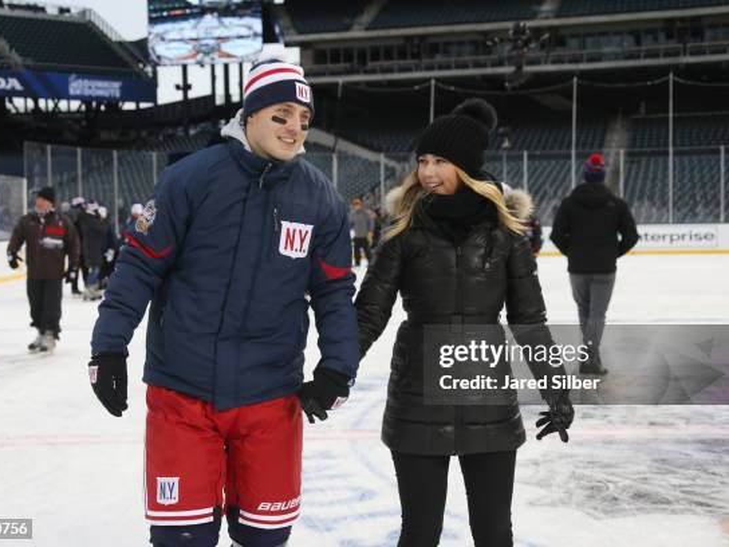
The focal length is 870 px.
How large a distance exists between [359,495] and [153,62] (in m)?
34.9

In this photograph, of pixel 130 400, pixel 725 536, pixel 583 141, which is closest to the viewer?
pixel 725 536

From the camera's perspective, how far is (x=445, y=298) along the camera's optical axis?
2279 millimetres

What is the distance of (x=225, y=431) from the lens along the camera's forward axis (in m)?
2.13

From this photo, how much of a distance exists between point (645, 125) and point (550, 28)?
625 centimetres

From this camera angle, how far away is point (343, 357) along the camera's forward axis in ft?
7.32

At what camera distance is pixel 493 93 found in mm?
31836

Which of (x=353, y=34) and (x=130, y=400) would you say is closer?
(x=130, y=400)

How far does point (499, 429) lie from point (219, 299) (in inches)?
31.6

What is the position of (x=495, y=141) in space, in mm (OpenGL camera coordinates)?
(4853, 4905, -32244)

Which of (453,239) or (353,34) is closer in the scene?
(453,239)

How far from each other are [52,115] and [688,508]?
36181 millimetres

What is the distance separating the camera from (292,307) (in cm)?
221

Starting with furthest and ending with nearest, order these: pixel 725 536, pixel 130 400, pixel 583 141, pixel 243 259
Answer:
pixel 583 141, pixel 130 400, pixel 725 536, pixel 243 259

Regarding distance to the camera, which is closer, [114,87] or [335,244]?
[335,244]

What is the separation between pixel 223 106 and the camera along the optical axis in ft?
125

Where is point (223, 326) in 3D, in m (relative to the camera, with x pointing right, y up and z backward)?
(-0.35, -0.13, -2.12)

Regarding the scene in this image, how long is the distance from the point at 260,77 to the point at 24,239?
19.2ft

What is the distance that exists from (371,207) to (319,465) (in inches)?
735

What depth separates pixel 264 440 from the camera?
215 centimetres

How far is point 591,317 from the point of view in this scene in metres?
6.18

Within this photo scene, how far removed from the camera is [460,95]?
3454cm

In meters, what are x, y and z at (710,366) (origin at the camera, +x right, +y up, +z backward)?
(2.49, -0.67, -6.26)
